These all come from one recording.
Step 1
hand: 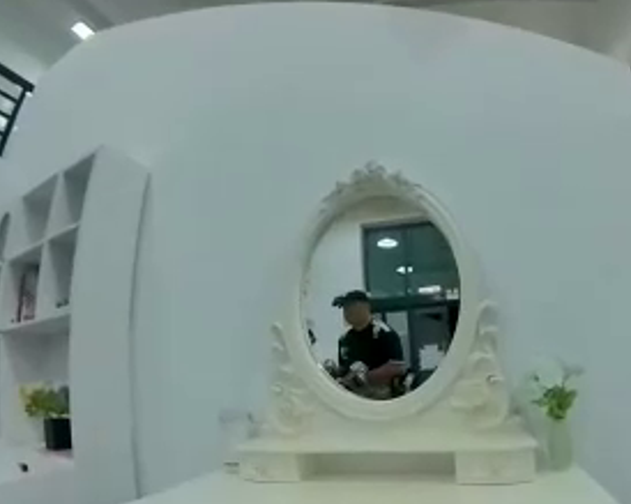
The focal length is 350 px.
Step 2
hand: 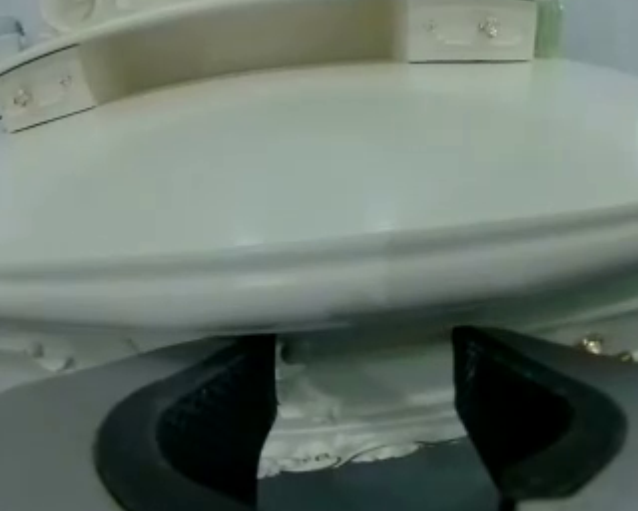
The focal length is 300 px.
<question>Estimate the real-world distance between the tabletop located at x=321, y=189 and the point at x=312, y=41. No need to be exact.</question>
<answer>I'd say 0.3 metres.</answer>
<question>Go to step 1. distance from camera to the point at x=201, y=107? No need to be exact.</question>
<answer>Close to 1.6 metres.</answer>
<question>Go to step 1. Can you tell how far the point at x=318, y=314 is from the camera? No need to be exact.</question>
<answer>Around 1.0 metres.</answer>
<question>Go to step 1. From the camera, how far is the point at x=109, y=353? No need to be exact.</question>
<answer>I'd say 1.2 metres.</answer>
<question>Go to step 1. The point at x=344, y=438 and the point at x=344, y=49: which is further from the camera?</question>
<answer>The point at x=344, y=49, I'd say.</answer>
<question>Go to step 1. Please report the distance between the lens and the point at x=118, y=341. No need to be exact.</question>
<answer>I'd estimate 1.2 metres.</answer>
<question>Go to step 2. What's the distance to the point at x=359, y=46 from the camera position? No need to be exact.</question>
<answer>Somewhere near 0.3 metres.</answer>
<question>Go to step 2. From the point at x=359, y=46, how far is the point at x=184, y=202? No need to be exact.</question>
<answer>It's about 0.3 metres.</answer>
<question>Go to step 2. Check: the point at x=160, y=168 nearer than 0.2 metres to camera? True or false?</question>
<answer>true</answer>
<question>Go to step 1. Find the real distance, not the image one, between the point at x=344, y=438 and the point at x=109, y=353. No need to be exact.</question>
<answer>0.9 metres</answer>
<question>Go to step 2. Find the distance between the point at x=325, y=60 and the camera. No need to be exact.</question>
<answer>0.3 metres from the camera.</answer>
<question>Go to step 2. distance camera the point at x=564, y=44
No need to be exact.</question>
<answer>About 0.3 metres from the camera.</answer>
